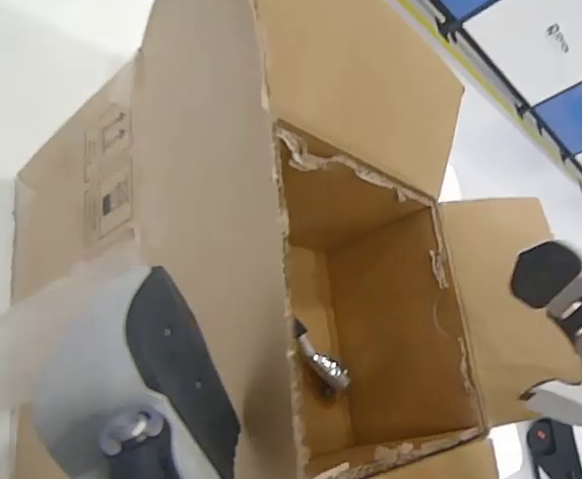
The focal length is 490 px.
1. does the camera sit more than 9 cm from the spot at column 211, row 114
yes
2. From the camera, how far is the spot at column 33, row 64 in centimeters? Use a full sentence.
Seen from the camera, the spot at column 33, row 64 lies at a depth of 42.8 cm.
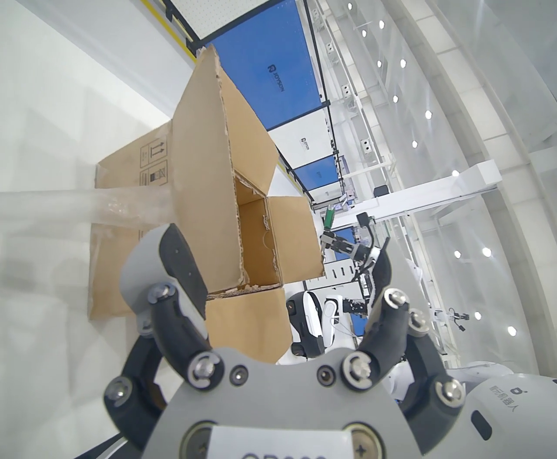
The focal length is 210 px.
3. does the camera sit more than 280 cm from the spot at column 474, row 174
yes
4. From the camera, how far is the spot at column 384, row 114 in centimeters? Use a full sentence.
Seen from the camera, the spot at column 384, row 114 lies at a depth of 641.6 cm.
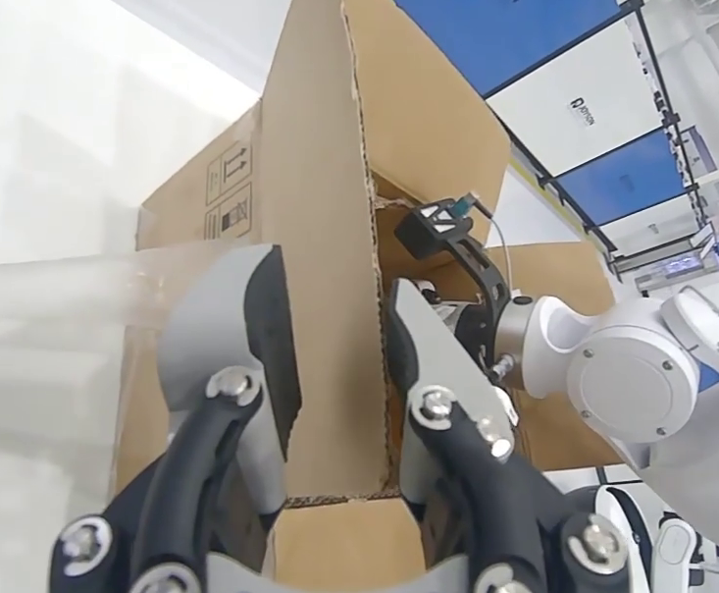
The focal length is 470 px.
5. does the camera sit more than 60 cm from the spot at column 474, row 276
no
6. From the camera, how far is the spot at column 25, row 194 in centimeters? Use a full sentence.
Seen from the camera, the spot at column 25, row 194 lies at a depth of 31.5 cm.
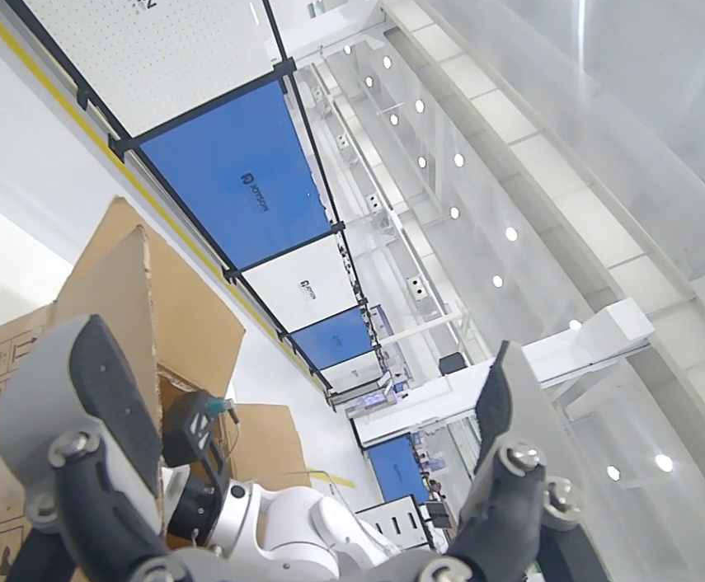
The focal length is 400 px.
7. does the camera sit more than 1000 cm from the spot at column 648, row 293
no
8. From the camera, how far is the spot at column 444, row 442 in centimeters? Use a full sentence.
Seen from the camera, the spot at column 444, row 442 lies at a depth of 736.4 cm.
